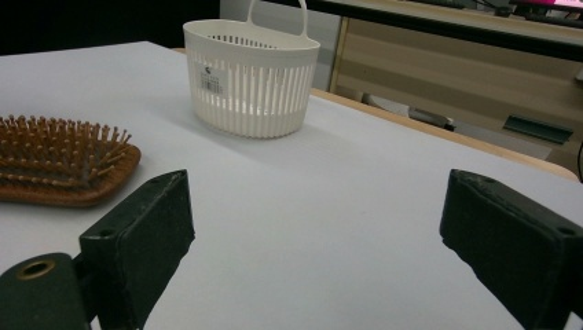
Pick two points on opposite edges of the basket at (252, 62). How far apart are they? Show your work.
True size ≈ 14.0 cm
Opposite edges: (190, 77), (316, 62)
Size in the image = sqrt((316 - 190)^2 + (77 - 62)^2) = 127 px
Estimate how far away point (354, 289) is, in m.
0.189
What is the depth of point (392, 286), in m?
0.194
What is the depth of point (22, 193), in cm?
20.4
